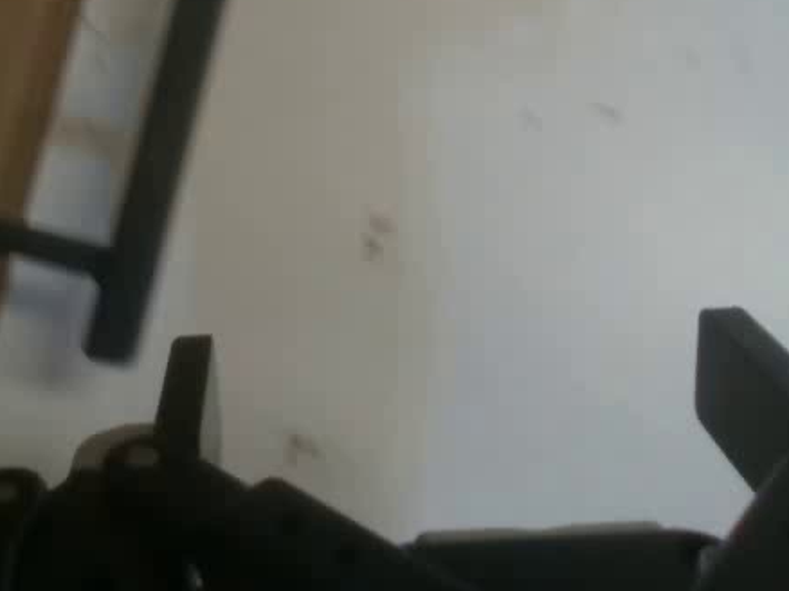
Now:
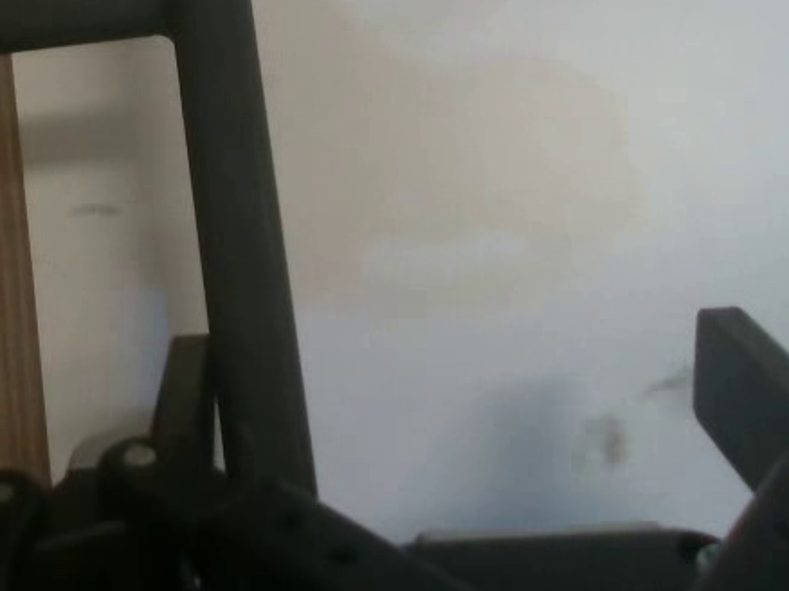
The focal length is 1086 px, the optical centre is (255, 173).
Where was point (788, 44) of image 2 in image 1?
out of view
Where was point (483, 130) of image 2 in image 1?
out of view
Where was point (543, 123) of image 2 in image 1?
out of view
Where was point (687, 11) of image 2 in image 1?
out of view
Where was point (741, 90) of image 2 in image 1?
out of view
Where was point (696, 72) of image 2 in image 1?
out of view
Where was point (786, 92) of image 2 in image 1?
out of view
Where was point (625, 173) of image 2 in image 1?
out of view
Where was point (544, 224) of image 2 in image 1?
out of view
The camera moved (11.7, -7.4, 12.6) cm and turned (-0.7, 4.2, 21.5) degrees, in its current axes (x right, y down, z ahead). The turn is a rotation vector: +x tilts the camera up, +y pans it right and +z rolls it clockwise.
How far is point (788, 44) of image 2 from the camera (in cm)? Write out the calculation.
Match in image 1: out of view, so can't triangulate
Depth ≈ 26.2 cm
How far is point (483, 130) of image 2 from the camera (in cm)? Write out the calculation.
Match in image 1: out of view, so can't triangulate
Depth ≈ 26.0 cm
